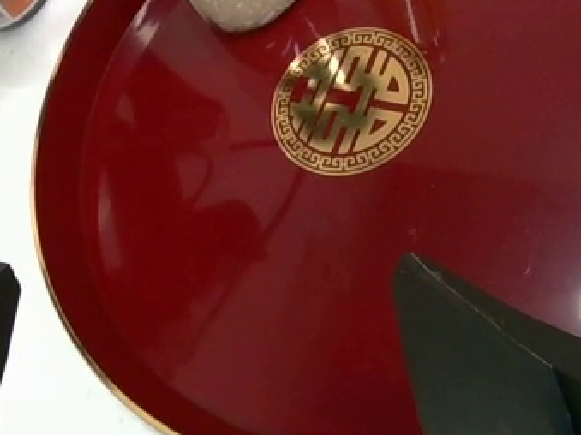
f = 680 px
How far off is point [155, 334] from whoever took this picture, in centimeters? -> Roughly 28.2 cm
How far off is point [239, 281] from whoever took this picture, in centimeters? -> Roughly 27.6 cm
How far off is point [55, 184] from whoever took this picture, in centimeters? -> Roughly 31.5 cm
How far off is point [235, 228] from whoever took this picture, in centimeters? -> Roughly 28.6 cm
